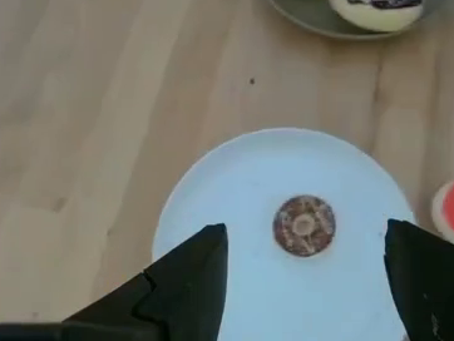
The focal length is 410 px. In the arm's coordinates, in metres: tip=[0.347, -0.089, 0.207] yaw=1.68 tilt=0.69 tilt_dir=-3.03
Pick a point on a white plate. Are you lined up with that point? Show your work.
White plate: at (226, 183)
Where the gripper would land if lowered straight down: (281, 278)
Offset right in the picture ~ -0.044 m
Offset up in the picture ~ 0.074 m
Picture right, in the arm's axes = (cos(yaw), sin(yaw)) = (cos(1.68), sin(1.68)) = (-0.109, 0.994)
Picture up, in the arm's axes = (-sin(yaw), cos(yaw)) = (-0.994, -0.109)
Move = offset right * picture right + offset up * picture up = -0.044 * (-0.109, 0.994) + 0.074 * (-0.994, -0.109) = (-0.069, -0.052) m
Goal = tip + move = (0.347, -0.089) + (-0.069, -0.052) = (0.278, -0.141) m
Distance to move = sqrt((-0.069)**2 + (-0.052)**2) = 0.086 m
Lined up (within 0.02 m)? 0.086 >= 0.02, so no
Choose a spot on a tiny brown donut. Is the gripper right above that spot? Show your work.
Tiny brown donut: at (302, 226)
Where the gripper would land if lowered straight down: (281, 278)
Offset right in the picture ~ 0.016 m
Offset up in the picture ~ 0.036 m
Picture right, in the arm's axes = (cos(yaw), sin(yaw)) = (cos(1.68), sin(1.68)) = (-0.109, 0.994)
Picture up, in the arm's axes = (-sin(yaw), cos(yaw)) = (-0.994, -0.109)
Move = offset right * picture right + offset up * picture up = 0.016 * (-0.109, 0.994) + 0.036 * (-0.994, -0.109) = (-0.038, 0.012) m
Goal = tip + move = (0.347, -0.089) + (-0.038, 0.012) = (0.309, -0.077) m
Distance to move = sqrt((-0.038)**2 + 0.012**2) = 0.040 m
Lined up (within 0.02 m)? 0.040 >= 0.02, so no
